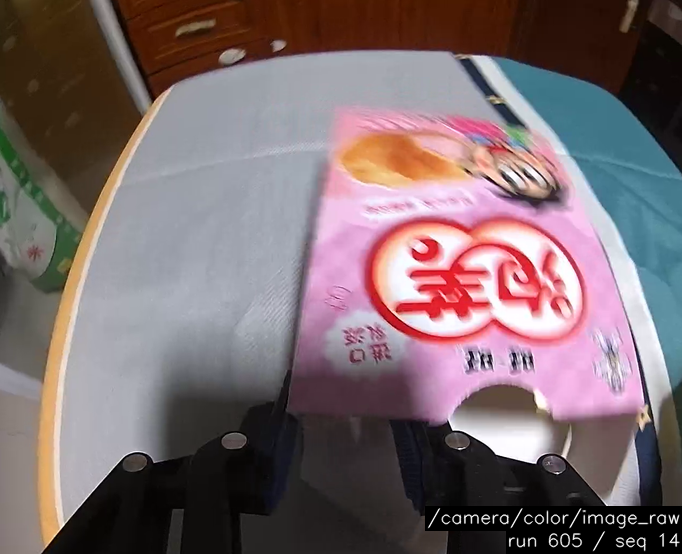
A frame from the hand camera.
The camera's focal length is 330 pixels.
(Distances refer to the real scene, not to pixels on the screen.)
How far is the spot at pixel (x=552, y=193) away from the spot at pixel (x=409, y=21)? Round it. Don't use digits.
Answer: one hundred four centimetres
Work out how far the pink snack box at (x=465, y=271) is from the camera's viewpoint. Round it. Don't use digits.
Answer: ten centimetres
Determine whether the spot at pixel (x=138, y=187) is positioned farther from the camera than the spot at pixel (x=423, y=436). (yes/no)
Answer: yes
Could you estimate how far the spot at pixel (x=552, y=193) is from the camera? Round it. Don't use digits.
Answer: twelve centimetres
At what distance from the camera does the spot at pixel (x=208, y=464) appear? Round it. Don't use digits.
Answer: six centimetres
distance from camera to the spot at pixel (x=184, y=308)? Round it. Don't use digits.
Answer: sixteen centimetres
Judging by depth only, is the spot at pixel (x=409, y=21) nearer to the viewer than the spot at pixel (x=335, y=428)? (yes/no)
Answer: no
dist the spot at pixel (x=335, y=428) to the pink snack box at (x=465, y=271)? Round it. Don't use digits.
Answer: eight centimetres
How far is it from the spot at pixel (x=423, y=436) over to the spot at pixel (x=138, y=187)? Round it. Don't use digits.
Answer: twenty-five centimetres
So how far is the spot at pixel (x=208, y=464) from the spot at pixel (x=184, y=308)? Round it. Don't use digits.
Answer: eleven centimetres
